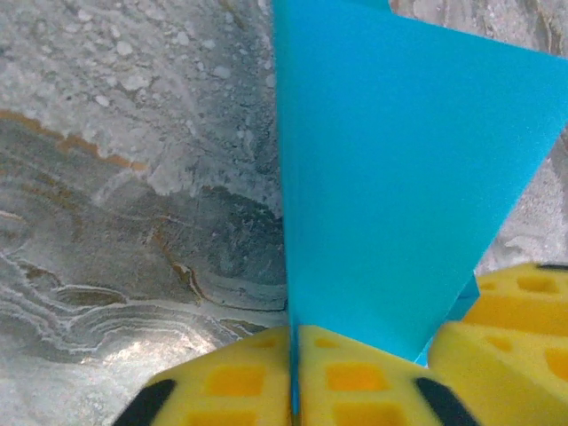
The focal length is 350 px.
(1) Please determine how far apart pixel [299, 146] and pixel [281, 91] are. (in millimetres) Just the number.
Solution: 17
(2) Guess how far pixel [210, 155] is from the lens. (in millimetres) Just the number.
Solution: 98
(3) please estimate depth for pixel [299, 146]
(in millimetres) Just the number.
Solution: 97
